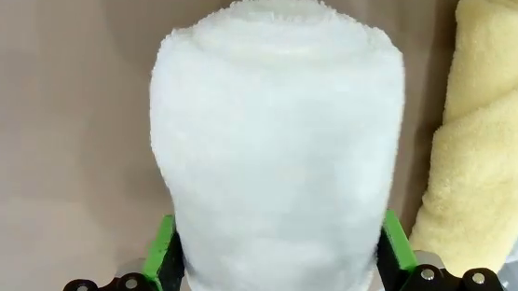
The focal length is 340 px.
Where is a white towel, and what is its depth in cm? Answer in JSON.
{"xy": [277, 178], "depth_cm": 8.5}
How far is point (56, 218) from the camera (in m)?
0.146
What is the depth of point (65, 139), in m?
0.132
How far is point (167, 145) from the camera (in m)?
0.091
